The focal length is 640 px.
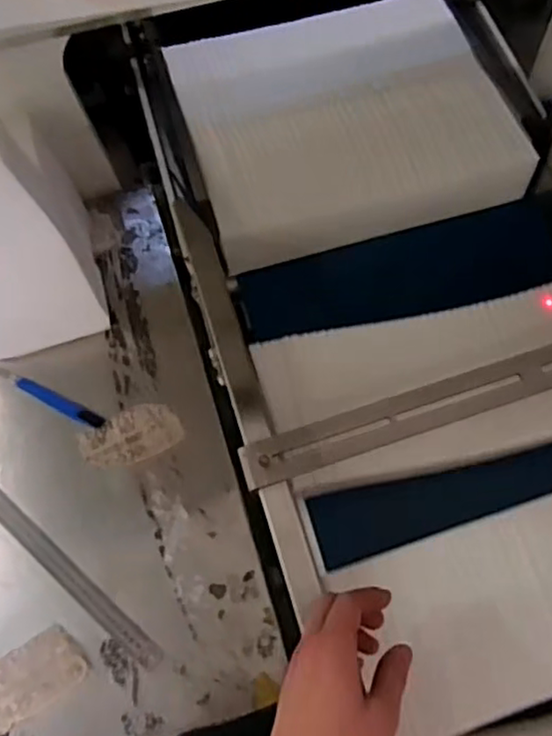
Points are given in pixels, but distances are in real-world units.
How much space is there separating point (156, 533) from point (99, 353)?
24.8cm

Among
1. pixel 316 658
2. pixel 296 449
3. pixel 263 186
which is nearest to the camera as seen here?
pixel 316 658

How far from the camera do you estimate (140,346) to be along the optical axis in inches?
34.91

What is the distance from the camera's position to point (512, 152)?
2.370 feet

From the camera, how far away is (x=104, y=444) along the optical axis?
845 mm

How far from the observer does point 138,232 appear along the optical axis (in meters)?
0.940

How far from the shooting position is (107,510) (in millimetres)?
814

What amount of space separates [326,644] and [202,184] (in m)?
0.512

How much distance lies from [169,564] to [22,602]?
0.166 metres

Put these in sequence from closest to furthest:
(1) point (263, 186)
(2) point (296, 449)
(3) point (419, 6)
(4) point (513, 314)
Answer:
(2) point (296, 449) < (4) point (513, 314) < (1) point (263, 186) < (3) point (419, 6)

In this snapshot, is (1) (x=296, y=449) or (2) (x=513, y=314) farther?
(2) (x=513, y=314)

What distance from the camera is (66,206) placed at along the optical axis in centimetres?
85.5

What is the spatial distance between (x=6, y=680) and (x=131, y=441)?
28.1 cm

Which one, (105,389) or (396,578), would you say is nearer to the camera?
(396,578)

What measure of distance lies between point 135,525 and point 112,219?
438 mm

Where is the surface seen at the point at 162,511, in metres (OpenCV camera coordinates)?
(-0.134, 0.170, 0.807)

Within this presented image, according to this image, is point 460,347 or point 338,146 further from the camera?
point 338,146

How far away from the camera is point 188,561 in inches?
30.87

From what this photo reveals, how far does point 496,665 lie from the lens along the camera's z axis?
1.898ft

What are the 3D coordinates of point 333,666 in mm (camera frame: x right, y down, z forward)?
(39, 193, 435)

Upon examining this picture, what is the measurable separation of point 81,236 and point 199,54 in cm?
28.9

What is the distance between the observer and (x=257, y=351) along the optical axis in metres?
0.675

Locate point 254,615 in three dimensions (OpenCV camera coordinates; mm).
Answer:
(-22, 279, 759)
